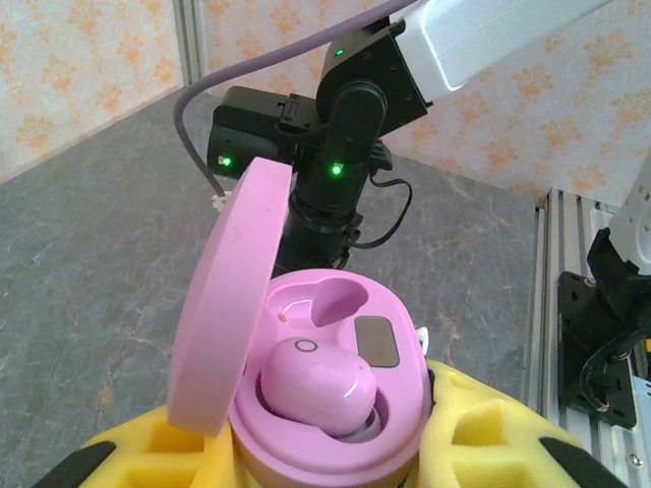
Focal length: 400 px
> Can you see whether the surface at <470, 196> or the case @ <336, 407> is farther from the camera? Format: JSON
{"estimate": "surface at <470, 196>"}
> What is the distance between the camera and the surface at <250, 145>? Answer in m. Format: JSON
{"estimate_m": 0.298}
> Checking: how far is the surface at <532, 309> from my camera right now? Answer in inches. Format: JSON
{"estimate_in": 19.3}
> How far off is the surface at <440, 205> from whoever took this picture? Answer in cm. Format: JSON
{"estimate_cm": 61.8}
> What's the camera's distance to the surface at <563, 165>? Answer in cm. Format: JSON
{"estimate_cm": 66.0}
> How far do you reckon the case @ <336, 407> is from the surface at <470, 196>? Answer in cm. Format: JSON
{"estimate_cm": 63.5}
